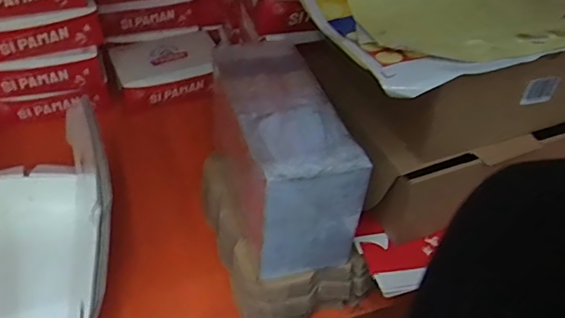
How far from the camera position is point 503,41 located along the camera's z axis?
1.708 feet

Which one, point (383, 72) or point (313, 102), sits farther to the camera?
point (313, 102)

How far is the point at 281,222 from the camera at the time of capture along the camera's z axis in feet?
1.682

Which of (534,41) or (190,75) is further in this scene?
(190,75)

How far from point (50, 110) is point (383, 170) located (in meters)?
0.537

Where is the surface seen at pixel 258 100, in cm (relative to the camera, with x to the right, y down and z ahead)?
(-2.6, -6.4, 57.1)

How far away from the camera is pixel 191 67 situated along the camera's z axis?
2.819ft

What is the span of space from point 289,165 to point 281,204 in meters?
0.038

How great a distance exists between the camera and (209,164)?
726 millimetres

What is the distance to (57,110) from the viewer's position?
81.7 cm

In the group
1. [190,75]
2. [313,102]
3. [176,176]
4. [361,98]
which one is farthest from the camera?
[190,75]

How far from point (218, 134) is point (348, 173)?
285 millimetres

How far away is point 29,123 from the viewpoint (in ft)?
2.682

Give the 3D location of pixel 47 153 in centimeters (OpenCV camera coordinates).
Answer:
(-37.5, -1.0, 83.6)

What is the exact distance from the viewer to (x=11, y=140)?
31.82 inches

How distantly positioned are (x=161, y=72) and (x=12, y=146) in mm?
256

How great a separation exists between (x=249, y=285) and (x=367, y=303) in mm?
151

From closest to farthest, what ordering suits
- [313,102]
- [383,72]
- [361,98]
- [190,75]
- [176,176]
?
[383,72], [313,102], [361,98], [176,176], [190,75]

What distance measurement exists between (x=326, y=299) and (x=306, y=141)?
0.676 ft

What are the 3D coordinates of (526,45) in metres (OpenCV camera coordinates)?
(0.239, -0.111, 0.512)

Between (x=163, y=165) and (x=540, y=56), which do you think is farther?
(x=163, y=165)

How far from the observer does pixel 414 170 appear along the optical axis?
55.1cm

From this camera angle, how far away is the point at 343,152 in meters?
0.507
